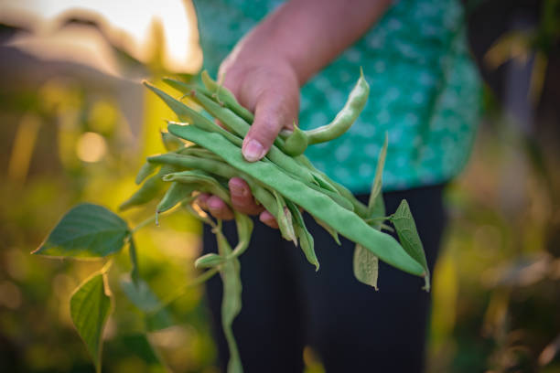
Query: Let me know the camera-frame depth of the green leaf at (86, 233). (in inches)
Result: roughly 15.3 inches
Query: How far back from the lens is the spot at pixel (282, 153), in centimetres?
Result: roughly 37.6 centimetres
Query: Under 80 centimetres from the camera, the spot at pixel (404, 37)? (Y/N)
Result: Y
